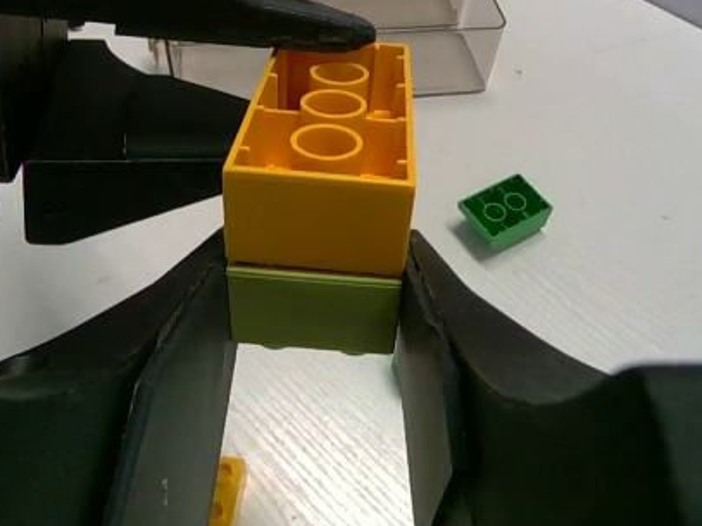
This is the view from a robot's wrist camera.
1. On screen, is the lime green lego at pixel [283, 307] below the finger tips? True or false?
True
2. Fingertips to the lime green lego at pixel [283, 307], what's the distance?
2.3 centimetres
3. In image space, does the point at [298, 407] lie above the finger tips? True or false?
False
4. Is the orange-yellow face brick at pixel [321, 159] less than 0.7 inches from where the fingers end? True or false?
False
